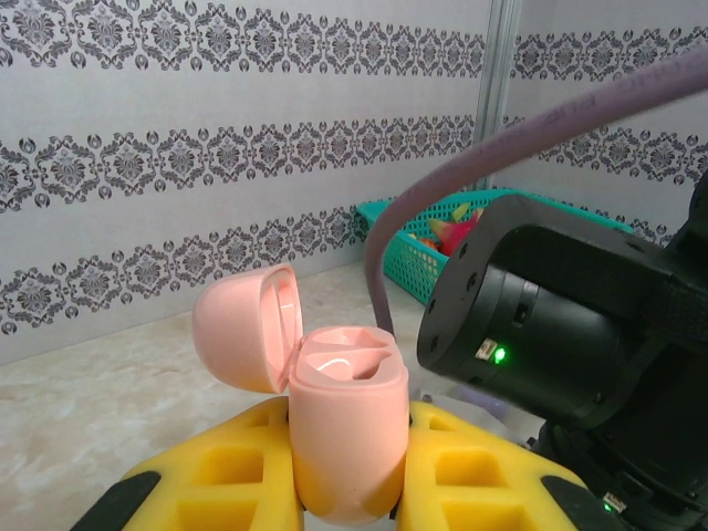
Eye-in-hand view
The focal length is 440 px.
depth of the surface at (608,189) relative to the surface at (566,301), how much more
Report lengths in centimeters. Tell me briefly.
56.7 centimetres farther.
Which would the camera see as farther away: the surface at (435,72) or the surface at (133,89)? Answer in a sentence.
The surface at (435,72) is farther.
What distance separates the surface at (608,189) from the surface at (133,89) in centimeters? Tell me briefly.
Somewhere around 70.2 centimetres.
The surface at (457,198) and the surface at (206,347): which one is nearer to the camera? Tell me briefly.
The surface at (206,347), it seems.
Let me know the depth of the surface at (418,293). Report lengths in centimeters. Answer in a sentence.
That's 62.2 centimetres.
